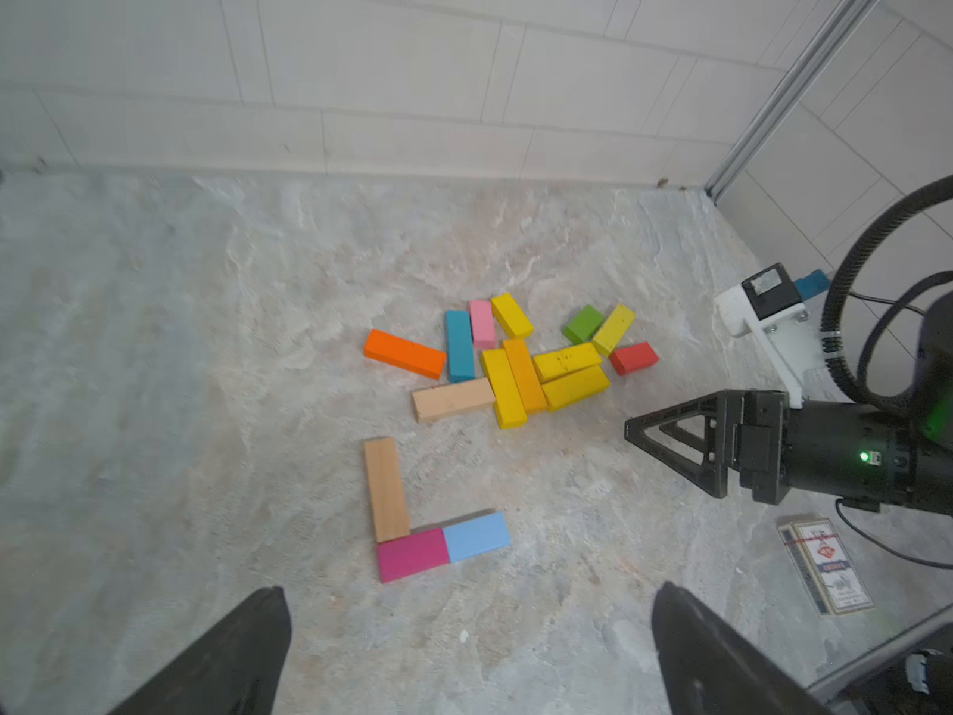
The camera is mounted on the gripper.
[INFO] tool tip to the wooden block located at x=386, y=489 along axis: 0.215 meters
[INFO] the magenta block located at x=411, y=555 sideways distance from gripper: 0.051 meters left
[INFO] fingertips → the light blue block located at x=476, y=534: 0.274 meters
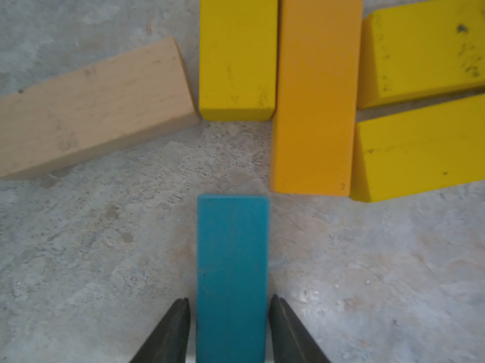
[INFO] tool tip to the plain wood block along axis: 0.021 meters
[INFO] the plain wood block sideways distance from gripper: 0.057 meters left
